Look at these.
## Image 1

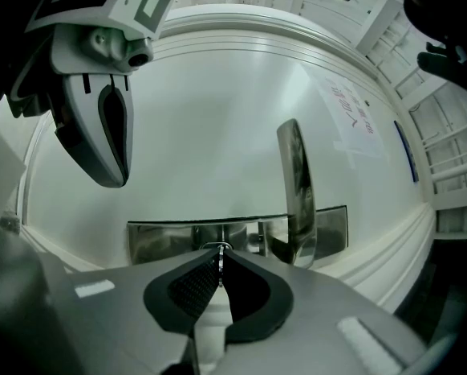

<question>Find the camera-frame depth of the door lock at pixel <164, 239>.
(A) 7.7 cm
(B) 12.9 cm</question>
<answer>(B)</answer>
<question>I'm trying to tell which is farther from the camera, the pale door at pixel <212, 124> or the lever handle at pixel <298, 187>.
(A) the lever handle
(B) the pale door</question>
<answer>(B)</answer>
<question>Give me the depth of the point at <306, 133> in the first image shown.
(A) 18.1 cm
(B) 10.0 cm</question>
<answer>(A)</answer>
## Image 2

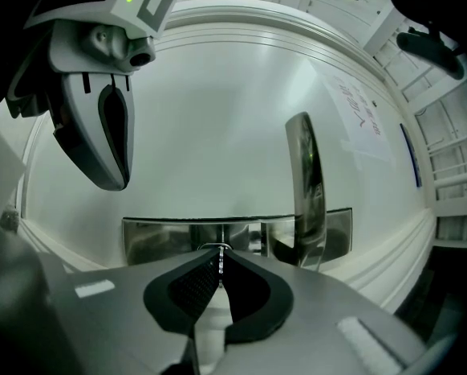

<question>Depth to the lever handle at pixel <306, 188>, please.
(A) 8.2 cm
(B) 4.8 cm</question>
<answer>(A)</answer>
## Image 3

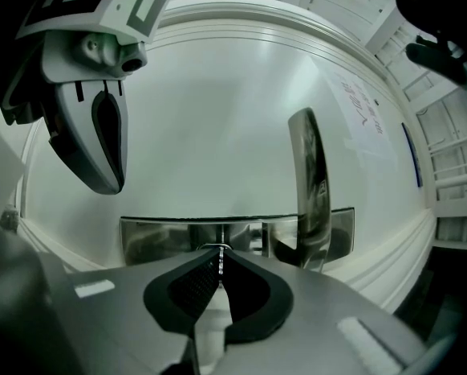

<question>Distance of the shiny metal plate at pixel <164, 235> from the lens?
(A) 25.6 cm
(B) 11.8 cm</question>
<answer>(B)</answer>
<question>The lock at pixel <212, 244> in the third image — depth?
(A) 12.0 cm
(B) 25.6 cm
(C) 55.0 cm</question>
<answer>(A)</answer>
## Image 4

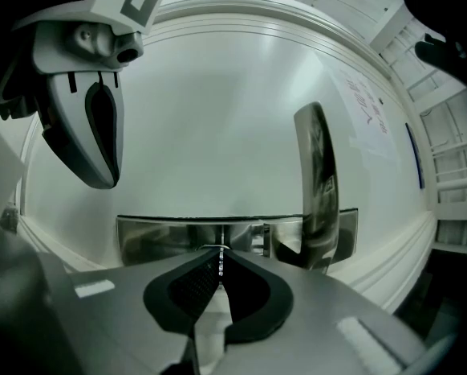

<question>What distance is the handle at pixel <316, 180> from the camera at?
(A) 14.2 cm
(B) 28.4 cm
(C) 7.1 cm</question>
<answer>(C)</answer>
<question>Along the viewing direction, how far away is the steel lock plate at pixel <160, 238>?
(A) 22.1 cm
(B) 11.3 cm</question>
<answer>(B)</answer>
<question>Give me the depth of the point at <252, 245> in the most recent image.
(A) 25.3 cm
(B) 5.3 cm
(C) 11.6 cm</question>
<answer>(C)</answer>
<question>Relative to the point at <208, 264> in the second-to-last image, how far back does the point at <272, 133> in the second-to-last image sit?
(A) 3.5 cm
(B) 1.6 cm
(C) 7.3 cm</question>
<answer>(C)</answer>
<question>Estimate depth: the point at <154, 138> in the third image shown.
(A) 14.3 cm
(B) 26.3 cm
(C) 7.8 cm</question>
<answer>(A)</answer>
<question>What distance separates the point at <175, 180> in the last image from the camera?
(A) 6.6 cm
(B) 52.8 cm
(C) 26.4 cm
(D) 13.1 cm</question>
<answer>(D)</answer>
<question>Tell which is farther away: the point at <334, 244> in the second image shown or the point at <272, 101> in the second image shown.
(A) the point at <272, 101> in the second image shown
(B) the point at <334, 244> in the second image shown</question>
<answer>(A)</answer>
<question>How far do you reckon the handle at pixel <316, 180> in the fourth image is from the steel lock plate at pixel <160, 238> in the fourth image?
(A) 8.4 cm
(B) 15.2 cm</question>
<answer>(B)</answer>
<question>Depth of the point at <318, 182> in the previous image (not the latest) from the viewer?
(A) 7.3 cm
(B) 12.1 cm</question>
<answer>(A)</answer>
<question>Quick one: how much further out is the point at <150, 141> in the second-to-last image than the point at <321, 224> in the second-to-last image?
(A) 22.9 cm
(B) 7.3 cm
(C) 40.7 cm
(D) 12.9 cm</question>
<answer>(B)</answer>
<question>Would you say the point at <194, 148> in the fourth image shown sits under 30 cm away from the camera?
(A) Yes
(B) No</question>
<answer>(A)</answer>
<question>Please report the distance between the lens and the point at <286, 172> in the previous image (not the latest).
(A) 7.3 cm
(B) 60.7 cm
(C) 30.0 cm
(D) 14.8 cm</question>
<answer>(D)</answer>
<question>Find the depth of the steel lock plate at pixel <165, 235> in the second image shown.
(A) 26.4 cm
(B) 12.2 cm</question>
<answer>(B)</answer>
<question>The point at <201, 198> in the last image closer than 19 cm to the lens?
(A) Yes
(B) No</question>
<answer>(A)</answer>
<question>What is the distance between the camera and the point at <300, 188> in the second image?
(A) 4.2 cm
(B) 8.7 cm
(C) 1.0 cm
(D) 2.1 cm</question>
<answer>(B)</answer>
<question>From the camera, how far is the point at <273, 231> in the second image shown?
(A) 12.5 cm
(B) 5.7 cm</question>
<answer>(A)</answer>
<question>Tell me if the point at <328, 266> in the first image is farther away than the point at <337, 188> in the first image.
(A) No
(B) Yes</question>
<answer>(A)</answer>
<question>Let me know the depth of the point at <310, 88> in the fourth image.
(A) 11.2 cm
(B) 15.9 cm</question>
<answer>(B)</answer>
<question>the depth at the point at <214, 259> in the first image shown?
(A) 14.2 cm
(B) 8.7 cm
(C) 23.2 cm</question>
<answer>(B)</answer>
